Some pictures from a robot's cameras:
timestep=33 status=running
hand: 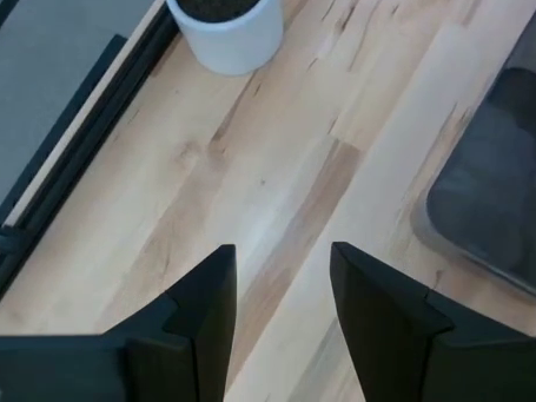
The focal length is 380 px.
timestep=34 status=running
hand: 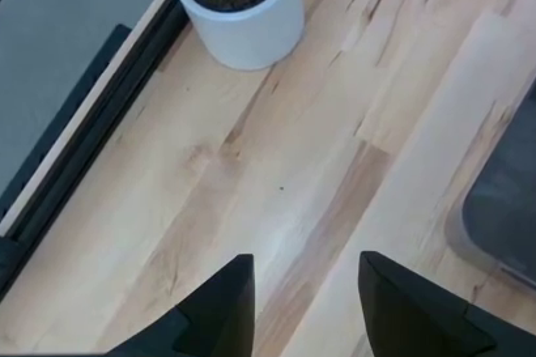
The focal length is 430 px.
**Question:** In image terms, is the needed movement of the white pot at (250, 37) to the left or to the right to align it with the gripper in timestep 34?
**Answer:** Right.

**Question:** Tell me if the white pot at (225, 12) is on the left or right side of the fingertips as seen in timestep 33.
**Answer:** Left.

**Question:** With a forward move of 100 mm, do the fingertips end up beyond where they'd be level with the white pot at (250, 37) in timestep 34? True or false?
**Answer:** False.

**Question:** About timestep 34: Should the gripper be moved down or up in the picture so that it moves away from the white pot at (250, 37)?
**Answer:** Down.

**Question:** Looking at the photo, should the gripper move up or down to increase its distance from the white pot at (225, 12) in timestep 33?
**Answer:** Down.

